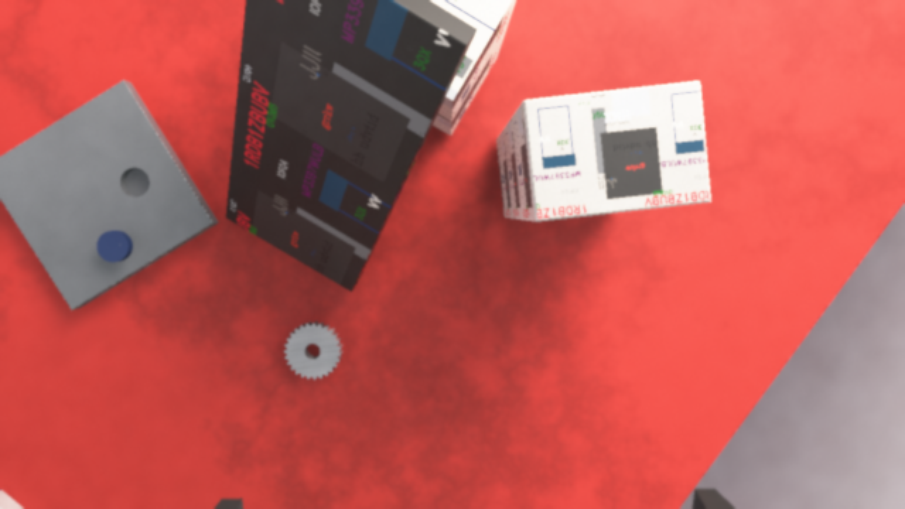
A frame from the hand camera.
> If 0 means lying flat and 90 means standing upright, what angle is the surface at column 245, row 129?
57°.
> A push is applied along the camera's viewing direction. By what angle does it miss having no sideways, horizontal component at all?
3°.
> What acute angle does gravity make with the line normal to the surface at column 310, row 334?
2°.
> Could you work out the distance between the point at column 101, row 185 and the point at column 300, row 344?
14.5 cm.
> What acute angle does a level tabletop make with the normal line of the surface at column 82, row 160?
90°.
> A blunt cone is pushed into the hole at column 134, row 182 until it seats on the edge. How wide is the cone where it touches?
1.7 cm.
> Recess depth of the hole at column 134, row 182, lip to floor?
0.8 cm.
